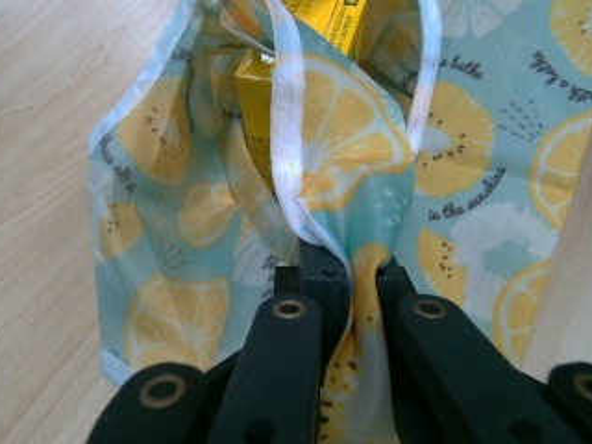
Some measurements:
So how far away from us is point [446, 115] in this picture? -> 16.2 centimetres
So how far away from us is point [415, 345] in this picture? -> 6.5 centimetres
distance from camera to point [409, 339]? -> 6.7 centimetres
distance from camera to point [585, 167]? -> 25.7 centimetres
